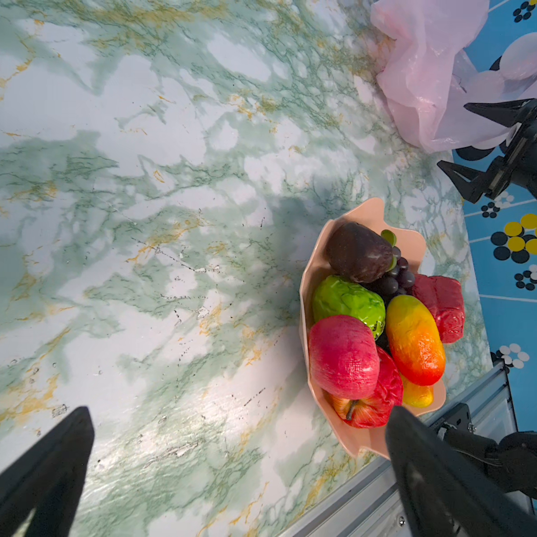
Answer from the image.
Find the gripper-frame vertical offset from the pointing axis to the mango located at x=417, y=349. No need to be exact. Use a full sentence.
In the gripper's own frame, the vertical correction needed to align with the mango located at x=417, y=349 is 12 centimeters down.

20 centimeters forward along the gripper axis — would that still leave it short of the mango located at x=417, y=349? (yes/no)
No

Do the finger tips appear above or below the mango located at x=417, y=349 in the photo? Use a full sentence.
The finger tips appear below the mango located at x=417, y=349 in the photo.

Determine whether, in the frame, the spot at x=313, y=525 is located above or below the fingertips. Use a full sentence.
The spot at x=313, y=525 appears below the fingertips in the frame.

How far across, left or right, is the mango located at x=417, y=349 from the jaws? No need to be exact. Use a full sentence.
The left-right offset of the mango located at x=417, y=349 with respect to the end effector is 17 centimeters to the right.

